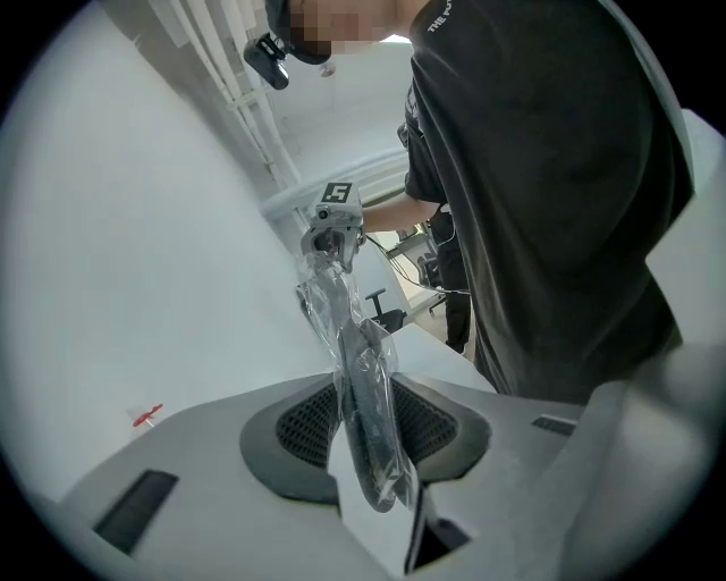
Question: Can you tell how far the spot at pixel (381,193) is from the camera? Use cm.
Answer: 233.2 centimetres.

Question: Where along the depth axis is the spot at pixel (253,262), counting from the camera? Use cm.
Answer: 95.7 centimetres.

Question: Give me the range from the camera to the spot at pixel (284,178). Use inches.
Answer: 71.5 inches.

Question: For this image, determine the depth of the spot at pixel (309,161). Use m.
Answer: 1.911 metres.

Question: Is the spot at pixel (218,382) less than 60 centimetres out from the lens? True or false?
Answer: True.

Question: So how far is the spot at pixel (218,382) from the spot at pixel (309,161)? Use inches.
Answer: 99.9 inches.

